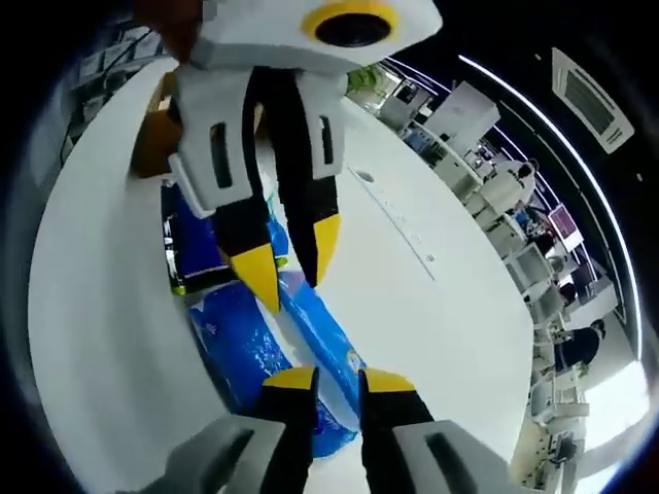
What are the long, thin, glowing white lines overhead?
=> They are strip lights on the ceiling.
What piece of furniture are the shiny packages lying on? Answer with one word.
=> Table
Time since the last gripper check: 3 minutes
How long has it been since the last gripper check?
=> 3 minutes
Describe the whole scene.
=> Robot grippers with yellow-tipped fingers reach over a white table that holds some shiny blue packages and a brown item. Behind the table is a busy indoor workspace with people, desks and chairs. Long strips of light run across the dark ceiling.
Along the viewing direction, how far away is the blue pack near (243,344)? Tell me briefly.
=> I'd estimate 11.0 centimetres.
Find out if the spot at pixel (490,221) is farther than 500 centimetres from the camera
(Y/N)
=> N
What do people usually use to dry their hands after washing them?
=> A towel
